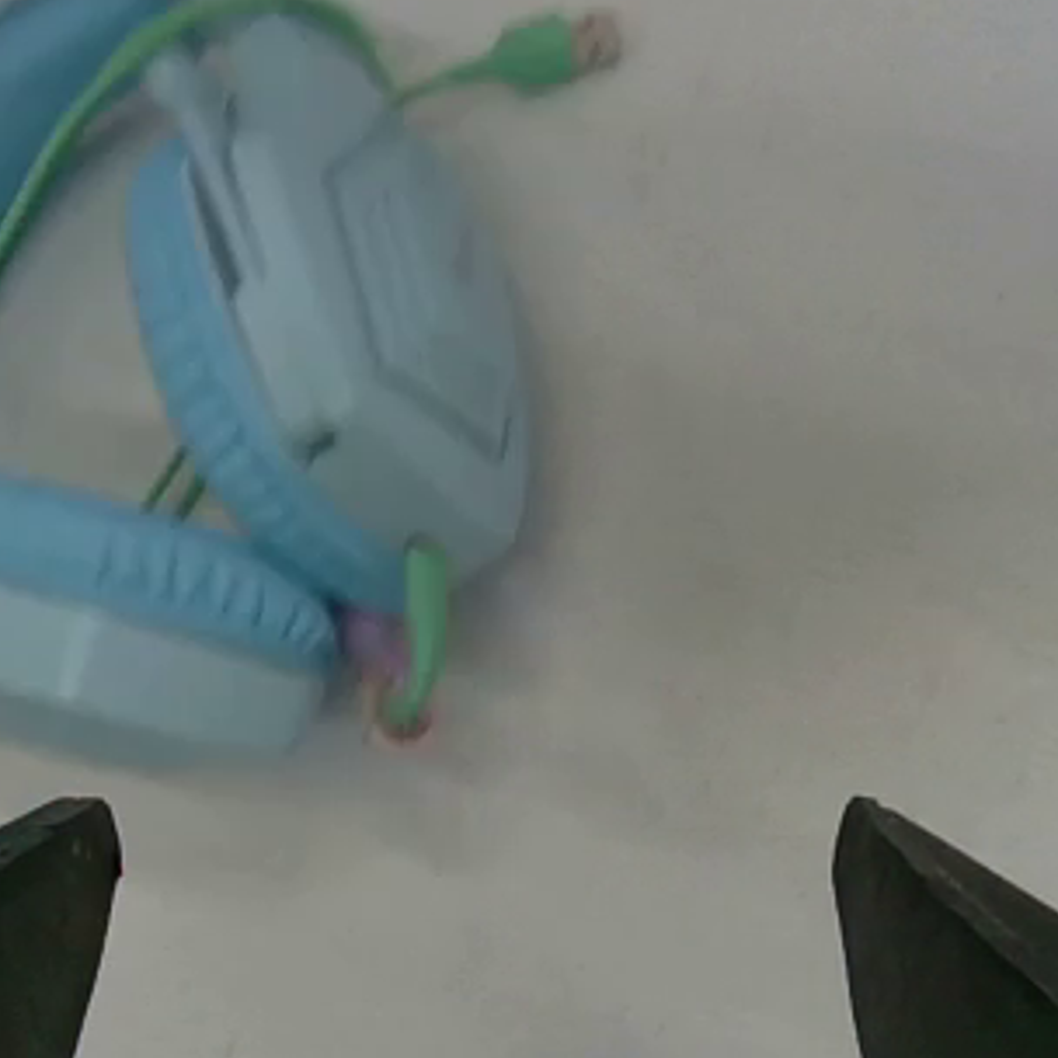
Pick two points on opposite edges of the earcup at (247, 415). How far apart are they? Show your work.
Physical size ≈ 9.3 cm
Endpoints: (133, 200), (345, 600)
Size in the image = sqrt((345 - 133)^2 + (600 - 200)^2) = 453 px
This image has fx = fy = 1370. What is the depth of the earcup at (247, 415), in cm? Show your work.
Distance = focal length * physical size / size in the image = 1370 * 9.3 / 453 = 28.1 cm
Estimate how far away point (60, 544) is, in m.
0.27
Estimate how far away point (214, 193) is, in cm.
27.1
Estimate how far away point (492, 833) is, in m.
0.34
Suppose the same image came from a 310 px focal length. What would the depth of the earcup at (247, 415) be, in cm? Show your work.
Distance = focal length * physical size / size in the image = 310 * 9.3 / 453 = 6.4 cm
